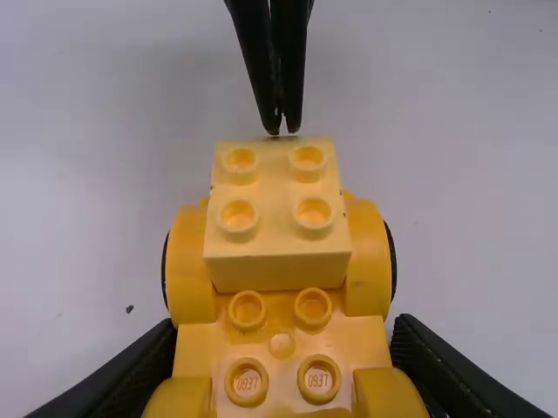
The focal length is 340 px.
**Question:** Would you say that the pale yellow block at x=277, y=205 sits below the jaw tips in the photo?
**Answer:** no

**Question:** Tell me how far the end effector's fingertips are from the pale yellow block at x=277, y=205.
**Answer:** approx. 39 millimetres

